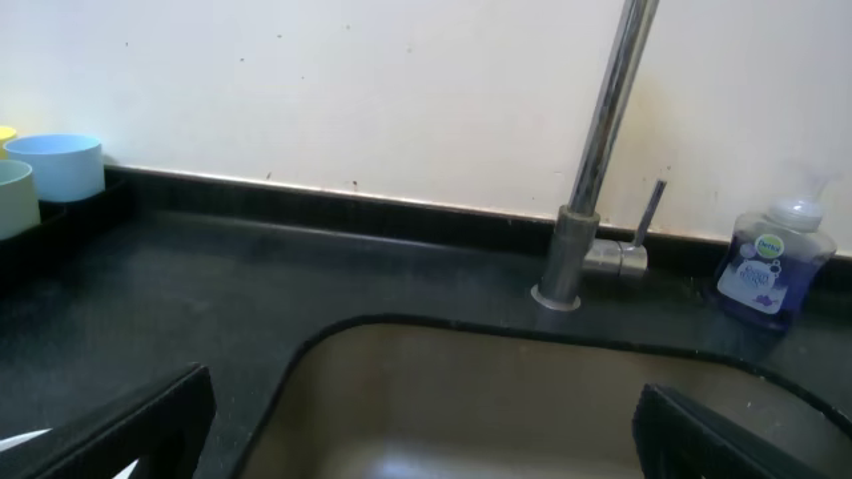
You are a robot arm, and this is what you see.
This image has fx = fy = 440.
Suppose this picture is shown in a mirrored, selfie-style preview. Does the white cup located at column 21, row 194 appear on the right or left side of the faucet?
right
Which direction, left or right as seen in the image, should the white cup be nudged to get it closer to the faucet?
right
